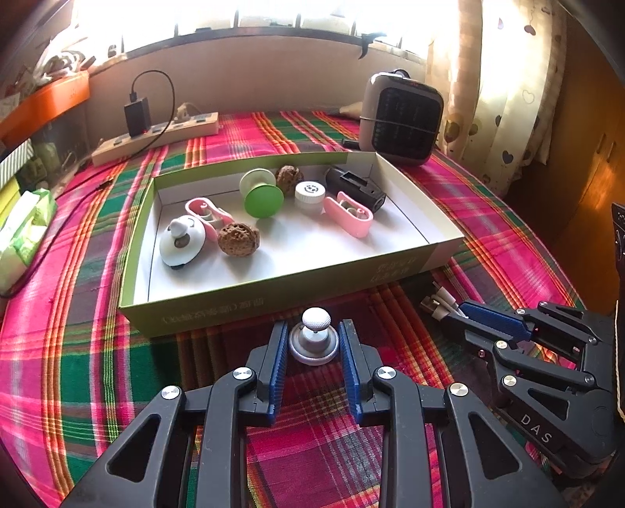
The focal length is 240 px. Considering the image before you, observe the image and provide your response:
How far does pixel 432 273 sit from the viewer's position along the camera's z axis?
0.185 meters

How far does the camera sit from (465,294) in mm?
175

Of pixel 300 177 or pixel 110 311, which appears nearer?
pixel 110 311

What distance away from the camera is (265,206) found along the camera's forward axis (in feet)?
0.631

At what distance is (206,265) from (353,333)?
0.116 m

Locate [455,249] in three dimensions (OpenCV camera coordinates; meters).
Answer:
(0.118, -0.014, 0.174)

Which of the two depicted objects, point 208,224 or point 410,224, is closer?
point 208,224

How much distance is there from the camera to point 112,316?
0.126m

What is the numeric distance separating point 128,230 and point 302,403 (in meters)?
0.214

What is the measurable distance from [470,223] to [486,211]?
74mm

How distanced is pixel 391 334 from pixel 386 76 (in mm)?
306

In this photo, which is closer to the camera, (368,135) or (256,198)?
(256,198)

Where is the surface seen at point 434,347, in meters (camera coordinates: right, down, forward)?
(0.083, 0.056, 0.141)

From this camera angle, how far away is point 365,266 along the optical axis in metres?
0.140

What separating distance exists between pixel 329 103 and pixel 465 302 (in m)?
0.559

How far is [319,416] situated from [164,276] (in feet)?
0.452

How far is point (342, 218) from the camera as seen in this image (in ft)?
0.656

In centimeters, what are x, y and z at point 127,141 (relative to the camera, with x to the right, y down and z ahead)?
(-32.0, -21.5, 28.4)

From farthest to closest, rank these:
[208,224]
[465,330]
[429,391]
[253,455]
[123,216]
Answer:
[123,216] > [208,224] > [465,330] > [253,455] > [429,391]

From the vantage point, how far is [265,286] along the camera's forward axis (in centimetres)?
12.1

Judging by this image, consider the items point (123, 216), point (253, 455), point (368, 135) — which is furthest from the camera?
point (368, 135)

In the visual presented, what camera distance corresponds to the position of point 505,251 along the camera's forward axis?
0.733ft

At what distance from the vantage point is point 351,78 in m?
0.458
